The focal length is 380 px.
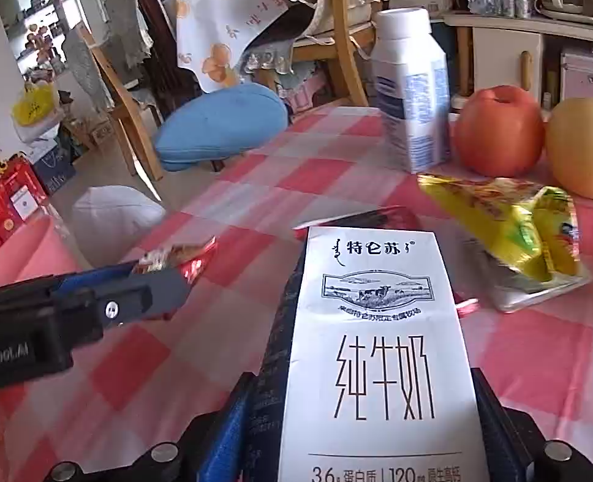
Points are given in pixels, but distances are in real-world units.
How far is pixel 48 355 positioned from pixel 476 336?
18.6 cm

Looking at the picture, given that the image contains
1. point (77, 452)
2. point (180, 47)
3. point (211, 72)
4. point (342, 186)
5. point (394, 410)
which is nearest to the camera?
point (394, 410)

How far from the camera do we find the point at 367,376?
0.095 meters

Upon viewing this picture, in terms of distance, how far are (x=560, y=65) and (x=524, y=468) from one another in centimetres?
132.0

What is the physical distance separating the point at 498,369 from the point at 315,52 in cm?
134.4

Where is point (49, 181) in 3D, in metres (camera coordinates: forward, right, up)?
(2.605, -2.066, 0.539)

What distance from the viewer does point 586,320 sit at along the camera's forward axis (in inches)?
5.96

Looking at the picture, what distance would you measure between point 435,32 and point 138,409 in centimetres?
146.2

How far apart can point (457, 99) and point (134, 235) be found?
1.266m

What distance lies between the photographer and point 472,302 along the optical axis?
16.8 centimetres

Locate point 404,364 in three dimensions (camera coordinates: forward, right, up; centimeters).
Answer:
(9.7, 2.9, -3.4)

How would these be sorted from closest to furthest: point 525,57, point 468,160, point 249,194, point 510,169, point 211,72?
point 510,169 → point 468,160 → point 249,194 → point 525,57 → point 211,72

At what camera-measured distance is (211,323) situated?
0.236 meters

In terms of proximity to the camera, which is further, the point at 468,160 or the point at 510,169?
the point at 468,160

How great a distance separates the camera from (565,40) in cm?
88.1

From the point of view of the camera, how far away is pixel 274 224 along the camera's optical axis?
0.301 meters

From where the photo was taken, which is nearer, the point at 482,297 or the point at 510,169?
the point at 482,297

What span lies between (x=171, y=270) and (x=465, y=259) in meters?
0.167

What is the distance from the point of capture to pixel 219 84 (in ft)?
4.286

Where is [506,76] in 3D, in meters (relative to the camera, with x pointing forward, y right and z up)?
(1.065, 0.694, 0.596)

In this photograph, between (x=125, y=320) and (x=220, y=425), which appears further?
(x=125, y=320)

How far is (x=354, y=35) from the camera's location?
1281 mm

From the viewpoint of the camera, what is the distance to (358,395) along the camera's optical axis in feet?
0.298
